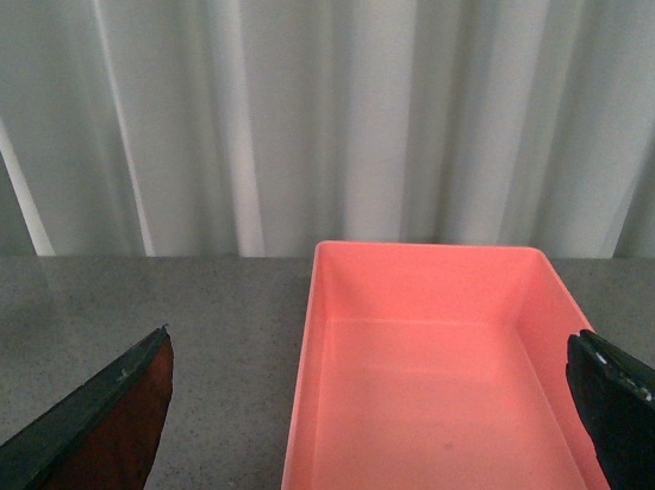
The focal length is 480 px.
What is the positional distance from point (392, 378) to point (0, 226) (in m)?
0.612

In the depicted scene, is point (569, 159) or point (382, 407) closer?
point (382, 407)

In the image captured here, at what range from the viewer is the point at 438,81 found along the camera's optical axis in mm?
580

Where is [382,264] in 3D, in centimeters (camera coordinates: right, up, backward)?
(6.1, -2.1, -52.2)

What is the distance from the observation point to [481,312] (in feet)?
1.774

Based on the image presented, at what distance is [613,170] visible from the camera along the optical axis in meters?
0.611

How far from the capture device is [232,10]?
20.18 inches

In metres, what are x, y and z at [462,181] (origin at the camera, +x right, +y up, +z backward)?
(0.183, 0.086, -0.641)

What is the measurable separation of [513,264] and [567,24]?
28.6 cm

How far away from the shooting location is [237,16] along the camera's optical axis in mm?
515

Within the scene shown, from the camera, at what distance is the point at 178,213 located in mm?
673

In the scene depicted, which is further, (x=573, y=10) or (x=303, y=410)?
(x=573, y=10)

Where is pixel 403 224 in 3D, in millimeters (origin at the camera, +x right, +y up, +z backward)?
(105, 29, -662)

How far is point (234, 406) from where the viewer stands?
0.452 m

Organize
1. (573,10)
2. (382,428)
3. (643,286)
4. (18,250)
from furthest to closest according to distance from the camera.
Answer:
(18,250) → (643,286) → (573,10) → (382,428)

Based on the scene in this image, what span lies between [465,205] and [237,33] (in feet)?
1.203

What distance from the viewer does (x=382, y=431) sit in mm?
426

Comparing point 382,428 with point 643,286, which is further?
point 643,286

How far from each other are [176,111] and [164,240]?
0.191 meters

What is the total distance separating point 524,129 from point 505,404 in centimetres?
33.7

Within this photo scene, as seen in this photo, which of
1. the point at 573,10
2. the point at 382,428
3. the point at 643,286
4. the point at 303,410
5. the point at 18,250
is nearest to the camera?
the point at 303,410

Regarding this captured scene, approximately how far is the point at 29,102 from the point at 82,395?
632 mm

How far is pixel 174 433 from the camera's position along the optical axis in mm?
425
